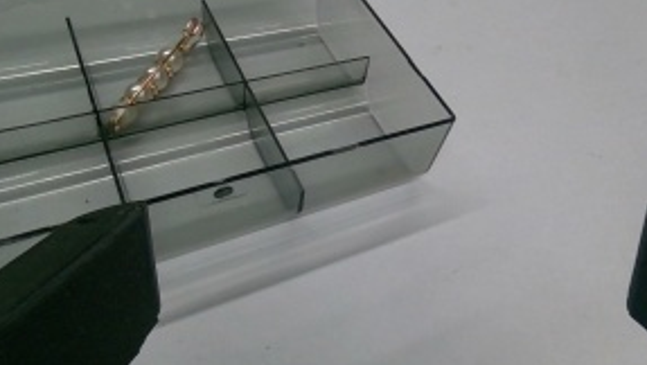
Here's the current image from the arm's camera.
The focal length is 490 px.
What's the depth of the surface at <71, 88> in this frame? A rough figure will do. Around 23cm
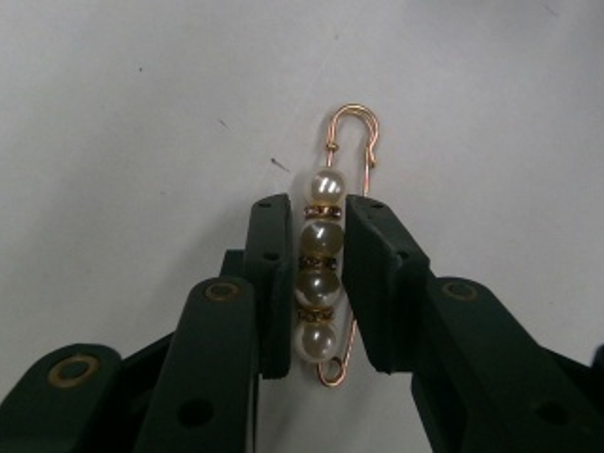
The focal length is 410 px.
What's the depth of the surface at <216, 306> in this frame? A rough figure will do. Around 7cm
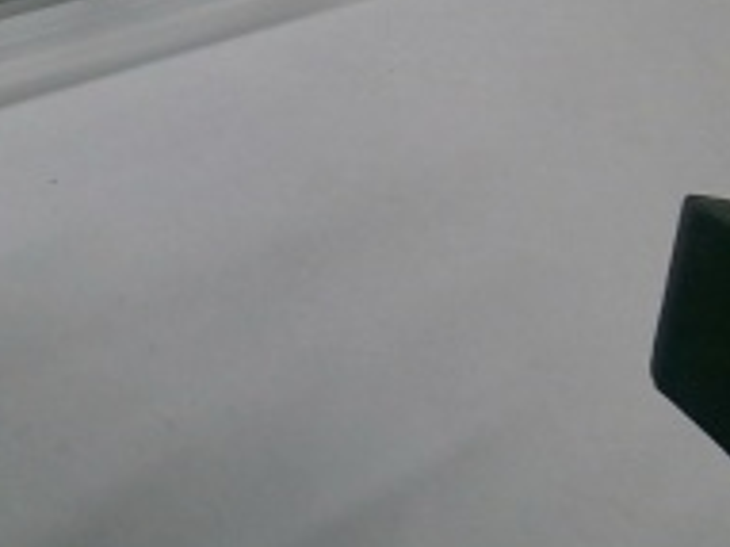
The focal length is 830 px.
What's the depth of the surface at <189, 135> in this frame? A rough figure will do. Around 17cm
